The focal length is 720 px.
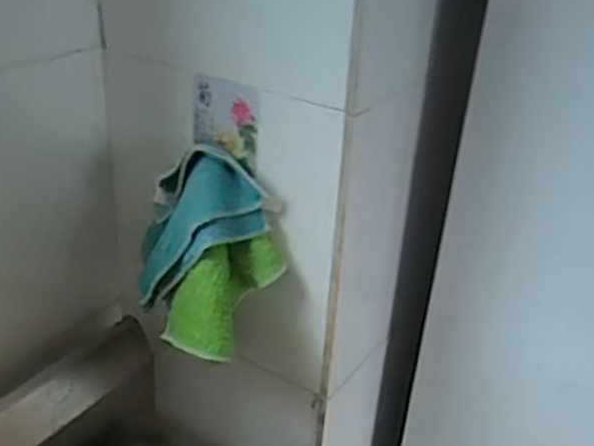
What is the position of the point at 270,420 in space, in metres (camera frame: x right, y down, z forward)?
(-0.028, 0.207, 0.754)

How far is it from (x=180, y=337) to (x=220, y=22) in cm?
28.3

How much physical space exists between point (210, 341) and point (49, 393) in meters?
0.221

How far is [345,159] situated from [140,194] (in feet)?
0.789

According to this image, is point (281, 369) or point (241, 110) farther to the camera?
point (281, 369)

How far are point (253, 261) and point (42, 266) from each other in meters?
0.241

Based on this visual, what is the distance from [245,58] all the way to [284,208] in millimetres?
152

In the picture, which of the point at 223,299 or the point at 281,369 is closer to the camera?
the point at 223,299

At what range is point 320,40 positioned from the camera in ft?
1.933

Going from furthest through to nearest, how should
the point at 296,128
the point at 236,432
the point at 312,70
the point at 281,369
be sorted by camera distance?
the point at 236,432 → the point at 281,369 → the point at 312,70 → the point at 296,128

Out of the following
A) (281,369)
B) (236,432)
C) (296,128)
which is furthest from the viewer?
(236,432)

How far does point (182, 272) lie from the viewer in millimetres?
626

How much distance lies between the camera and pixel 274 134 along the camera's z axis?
589mm

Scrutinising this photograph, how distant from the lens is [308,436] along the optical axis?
73.6 cm

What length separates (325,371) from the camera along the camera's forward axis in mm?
678

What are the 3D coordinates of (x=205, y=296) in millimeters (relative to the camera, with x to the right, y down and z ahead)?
(-79, 63, 617)

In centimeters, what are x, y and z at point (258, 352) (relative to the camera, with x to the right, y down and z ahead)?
(-3.8, 12.8, 71.0)

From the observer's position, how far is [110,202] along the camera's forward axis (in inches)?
28.27

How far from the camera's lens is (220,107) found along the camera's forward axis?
0.602m

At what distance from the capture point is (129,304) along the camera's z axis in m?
0.761

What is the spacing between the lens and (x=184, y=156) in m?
0.618

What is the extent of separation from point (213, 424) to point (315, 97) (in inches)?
14.78
